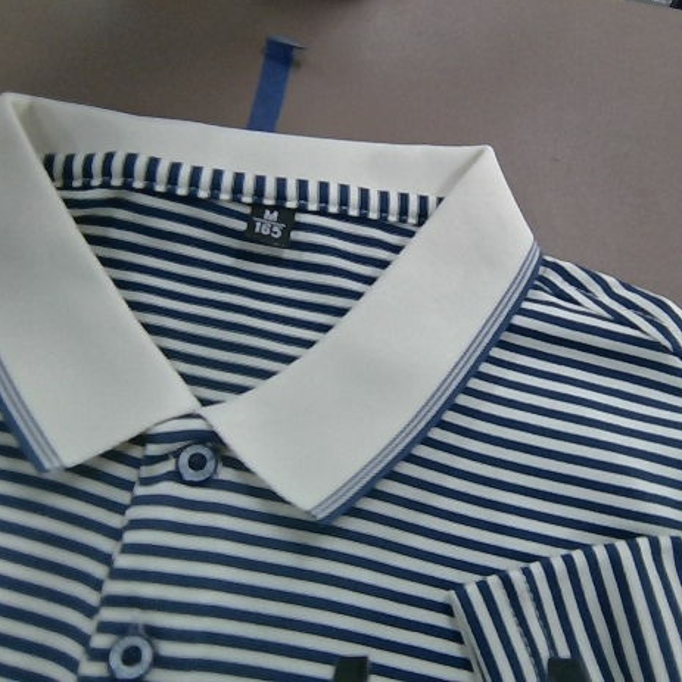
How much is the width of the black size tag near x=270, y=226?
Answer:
13mm
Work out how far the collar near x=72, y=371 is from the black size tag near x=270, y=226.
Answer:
73mm
